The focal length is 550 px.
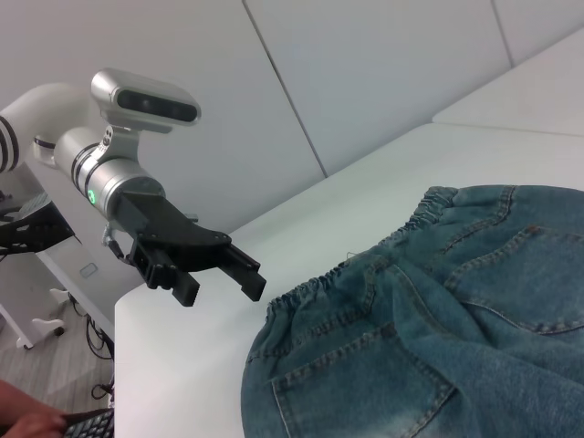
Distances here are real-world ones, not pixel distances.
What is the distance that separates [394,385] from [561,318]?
12.5cm

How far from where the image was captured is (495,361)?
0.333 metres

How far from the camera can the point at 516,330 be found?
38.9cm

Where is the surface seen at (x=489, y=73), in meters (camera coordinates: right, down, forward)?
(0.343, -0.264, 0.996)

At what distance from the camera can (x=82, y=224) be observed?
2.907 ft

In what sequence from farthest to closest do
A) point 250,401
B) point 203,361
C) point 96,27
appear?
point 96,27, point 203,361, point 250,401

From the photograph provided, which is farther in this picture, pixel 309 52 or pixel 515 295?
pixel 309 52

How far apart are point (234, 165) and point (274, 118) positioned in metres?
0.101

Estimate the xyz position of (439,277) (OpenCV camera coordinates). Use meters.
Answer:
(0.125, 0.050, 0.487)

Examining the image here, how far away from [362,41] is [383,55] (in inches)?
1.75

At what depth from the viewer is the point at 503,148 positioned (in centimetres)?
71.4

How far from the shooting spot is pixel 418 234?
0.564 metres

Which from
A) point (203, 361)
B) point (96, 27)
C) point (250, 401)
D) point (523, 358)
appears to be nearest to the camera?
point (523, 358)

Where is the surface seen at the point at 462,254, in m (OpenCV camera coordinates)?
(0.150, 0.030, 0.506)

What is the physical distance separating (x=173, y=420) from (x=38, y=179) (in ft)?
1.670

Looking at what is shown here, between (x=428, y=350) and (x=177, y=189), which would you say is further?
(x=177, y=189)

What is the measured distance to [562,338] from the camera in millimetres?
371

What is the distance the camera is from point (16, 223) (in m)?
1.572

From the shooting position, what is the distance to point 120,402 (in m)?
0.576

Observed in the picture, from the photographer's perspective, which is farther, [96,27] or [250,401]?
[96,27]

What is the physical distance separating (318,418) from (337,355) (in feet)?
0.216

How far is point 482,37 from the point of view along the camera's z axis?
0.969 metres

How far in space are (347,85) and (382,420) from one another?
0.652m
